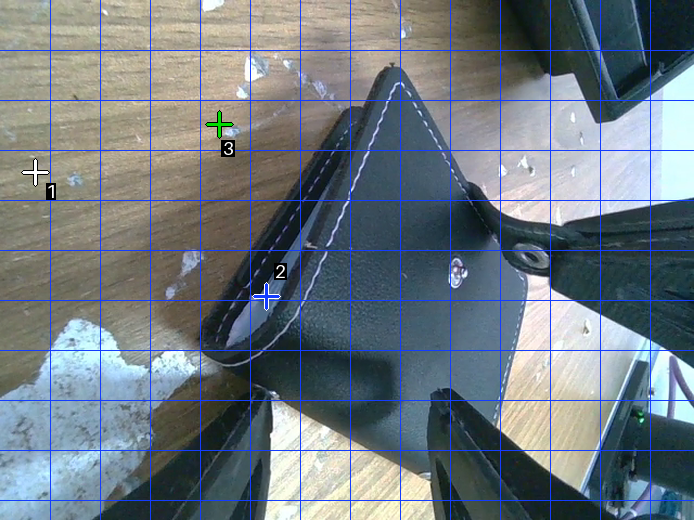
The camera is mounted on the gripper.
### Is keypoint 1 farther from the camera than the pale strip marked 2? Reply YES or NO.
NO.

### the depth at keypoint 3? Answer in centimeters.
8.6 centimetres.

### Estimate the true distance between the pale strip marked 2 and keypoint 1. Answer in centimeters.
4.4 centimetres.

